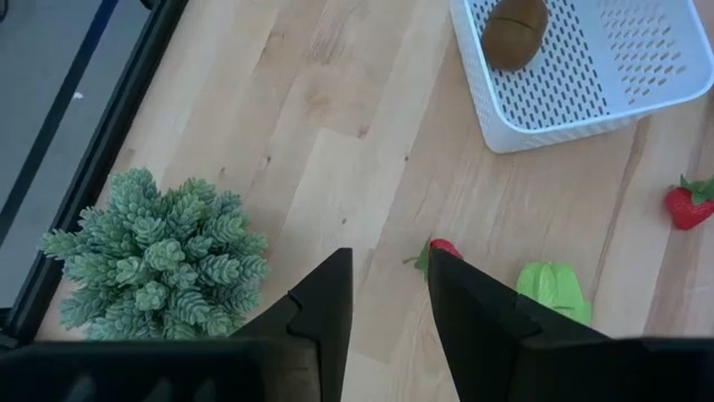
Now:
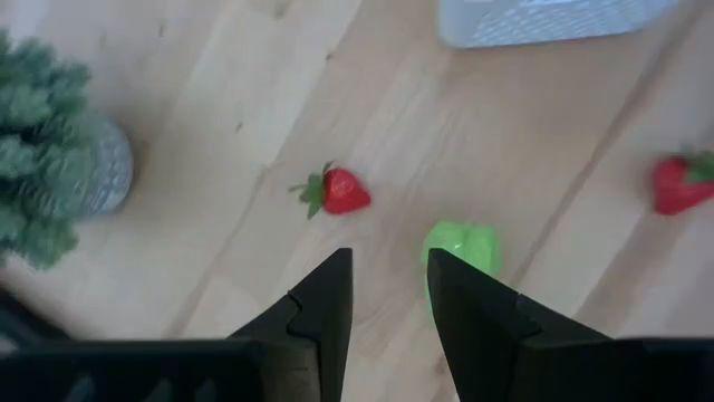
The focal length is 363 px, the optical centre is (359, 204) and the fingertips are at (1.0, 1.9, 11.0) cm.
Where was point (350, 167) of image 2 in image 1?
[440, 237]
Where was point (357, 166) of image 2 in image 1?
[445, 236]
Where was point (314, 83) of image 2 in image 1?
[398, 179]
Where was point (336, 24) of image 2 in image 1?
[406, 135]
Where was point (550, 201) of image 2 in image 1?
[598, 236]
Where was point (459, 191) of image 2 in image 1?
[529, 241]
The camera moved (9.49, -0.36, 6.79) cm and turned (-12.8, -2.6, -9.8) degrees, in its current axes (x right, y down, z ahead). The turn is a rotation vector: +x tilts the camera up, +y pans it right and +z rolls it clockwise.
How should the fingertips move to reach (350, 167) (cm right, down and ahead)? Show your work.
In image 1: (440, 237)
Lens distortion: small
With the camera's turn undone = (440, 237) rotated by (12.8, 2.6, 9.8) degrees = (458, 171)
Shift in x = 458 − 350 = 108 px
Pixels from centre = 458 − 359 = 99 px
Depth = (focal length × move right − pixels from centre × move ahead) ÷ shift = (363 × 9.49 − 99 × 6.79) ÷ 108 = (3444.87 − 672.21) ÷ 108 = 2772.66 ÷ 108 = 25.7 cm
Right of the camera = (x − centre x) × depth ÷ focal length = (350 − 359) × 25.7 ÷ 363 = -0.6 cm
Down from the camera = (y − centre y) × depth ÷ focal length = (167 − 204) × 25.7 ÷ 363 = -2.6 cm
From the fingertips = (right, down, depth) − fingertips = (-0.6, -2.6, 25.7) − (1.0, 1.9, 11.0) = (-1.6, -4.5, 14.7) cm
Would closing now pinch that exact spot? no
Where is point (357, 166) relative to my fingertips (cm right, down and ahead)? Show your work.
In image 1: (445, 236)
Lens distortion: small
With the camera's turn undone = (445, 236) rotated by (12.8, 2.6, 9.8) degrees = (463, 171)
Shift in x = 463 − 357 = 106 px
Pixels from centre = 463 − 359 = 104 px
Depth = (focal length × move right − pixels from centre × move ahead) ÷ shift = (363 × 9.49 − 104 × 6.79) ÷ 106 = (3444.87 − 706.16) ÷ 106 = 2738.71 ÷ 106 = 25.8 cm
Right of the camera = (x − centre x) × depth ÷ focal length = (357 − 359) × 25.8 ÷ 363 = -0.1 cm
Down from the camera = (y − centre y) × depth ÷ focal length = (166 − 204) × 25.8 ÷ 363 = -2.7 cm
From the fingertips = (right, down, depth) − fingertips = (-0.1, -2.7, 25.8) − (1.0, 1.9, 11.0) = (-1.1, -4.6, 14.8) cm
Would closing now pinch that exact spot? no
